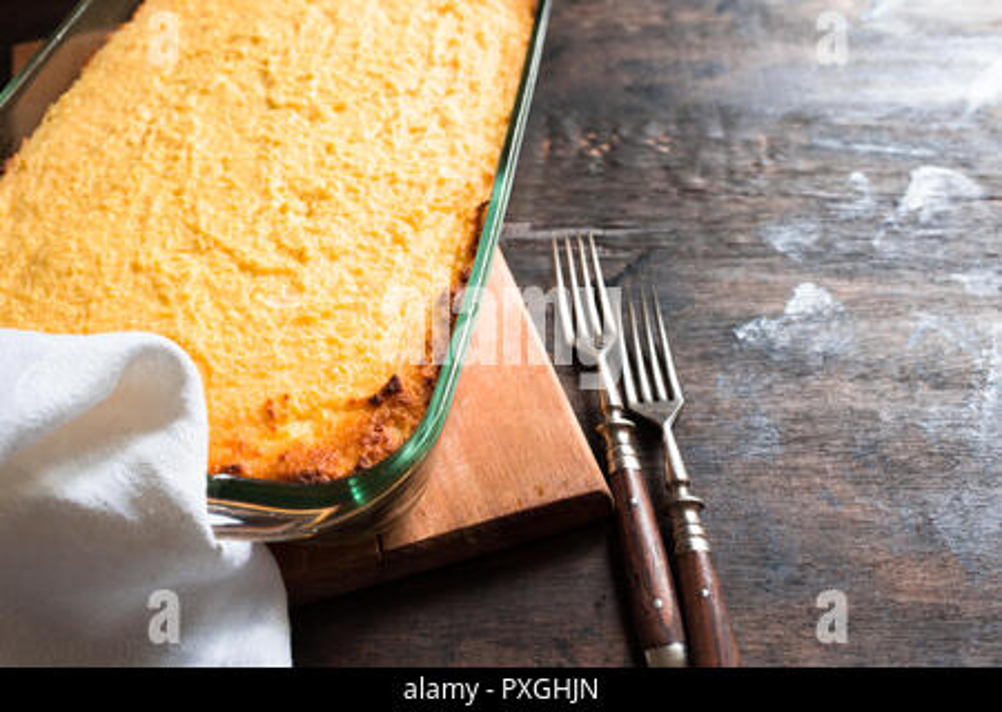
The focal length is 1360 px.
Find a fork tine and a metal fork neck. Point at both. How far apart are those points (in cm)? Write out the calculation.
Fork tine: pixel (624, 354), depth ≈ 63.5 cm
Metal fork neck: pixel (682, 501), depth ≈ 58.0 cm
Difference across the image ≈ 6.6 cm
Depth difference = 63.5 - 58.0 = 5.5 cm
Straight-line distance = sqrt(difference across the image^2 + depth difference^2) = sqrt(6.6^2 + 5.5^2) = 8.6 cm
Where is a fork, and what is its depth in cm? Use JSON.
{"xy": [620, 455], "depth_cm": 59.5}
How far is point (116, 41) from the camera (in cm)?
68.6
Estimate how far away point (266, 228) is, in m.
0.59
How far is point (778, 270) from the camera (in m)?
0.68
